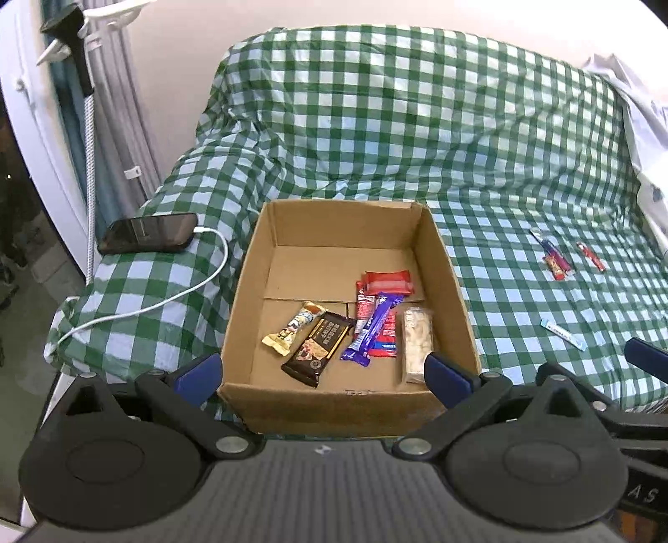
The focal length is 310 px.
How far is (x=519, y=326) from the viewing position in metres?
0.469

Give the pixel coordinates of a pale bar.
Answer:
(416,343)

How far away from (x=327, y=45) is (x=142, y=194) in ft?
2.163

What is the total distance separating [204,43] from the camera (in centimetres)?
69.1

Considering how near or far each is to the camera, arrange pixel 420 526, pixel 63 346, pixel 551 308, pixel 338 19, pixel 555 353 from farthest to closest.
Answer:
pixel 338 19 > pixel 551 308 > pixel 555 353 > pixel 63 346 > pixel 420 526

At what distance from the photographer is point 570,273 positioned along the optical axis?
0.540 meters

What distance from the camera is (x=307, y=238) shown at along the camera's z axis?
0.574m

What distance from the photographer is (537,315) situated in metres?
0.481

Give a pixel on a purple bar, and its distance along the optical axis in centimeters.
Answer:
(374, 330), 41.5 centimeters

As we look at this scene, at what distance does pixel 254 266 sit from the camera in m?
0.450

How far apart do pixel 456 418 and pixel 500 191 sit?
831 mm

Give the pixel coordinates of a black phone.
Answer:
(148, 233)

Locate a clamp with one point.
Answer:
[79,50]

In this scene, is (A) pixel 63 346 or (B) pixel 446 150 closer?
(A) pixel 63 346

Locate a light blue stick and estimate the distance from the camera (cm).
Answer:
(564, 332), 44.0 cm

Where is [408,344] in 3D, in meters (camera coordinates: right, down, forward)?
(0.113, 0.089, 0.403)

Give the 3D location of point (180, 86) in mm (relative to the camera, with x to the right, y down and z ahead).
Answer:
(-476, -630, 795)

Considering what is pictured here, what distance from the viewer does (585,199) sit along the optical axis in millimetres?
697

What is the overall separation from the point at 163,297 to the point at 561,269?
76.1 centimetres

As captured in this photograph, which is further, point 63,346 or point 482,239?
point 482,239

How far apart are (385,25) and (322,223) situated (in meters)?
0.543

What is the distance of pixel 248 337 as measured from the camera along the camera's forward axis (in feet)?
1.323

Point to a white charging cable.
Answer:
(167, 301)
